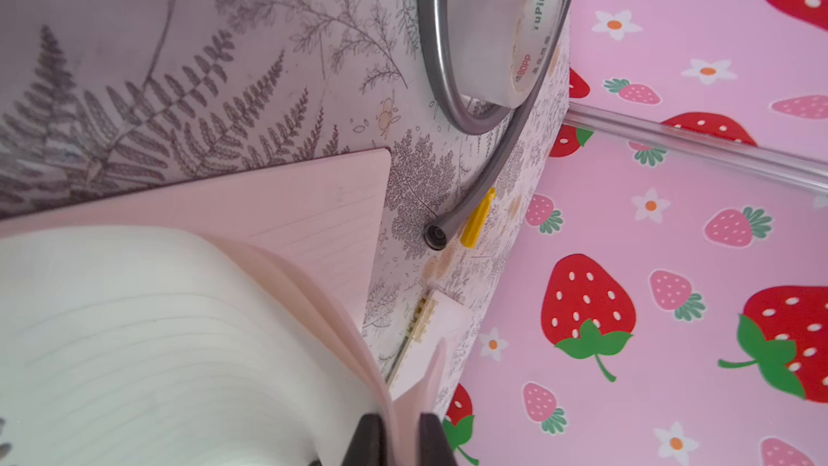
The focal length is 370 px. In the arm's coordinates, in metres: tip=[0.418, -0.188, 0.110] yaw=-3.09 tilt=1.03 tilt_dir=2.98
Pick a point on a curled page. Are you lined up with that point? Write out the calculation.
Curled page: at (150, 359)
Going straight down, the gripper lands at: (369, 399)
Error right in the image ≈ -0.022 m
Error up in the image ≈ -0.016 m (measured in the arm's xy plane; from this camera angle, the point appears above the landing spot)
Image right, in the arm's axes = (cos(yaw), sin(yaw)) = (cos(-3.09), sin(-3.09)) = (-0.999, -0.052)
Image up, in the arm's axes = (-sin(yaw), cos(yaw)) = (0.052, -0.999)
Move = error right × image right + error up × image up = -0.022 × (-0.999, -0.052) + (-0.016) × (0.052, -0.999) = (0.021, 0.017) m
Goal = tip + move = (0.418, -0.188) + (0.021, 0.017) = (0.439, -0.171) m
Length of the move = √(0.021² + 0.017²) = 0.027 m
Lined up (within 0.02 m)? 0.027 ≥ 0.02, so no
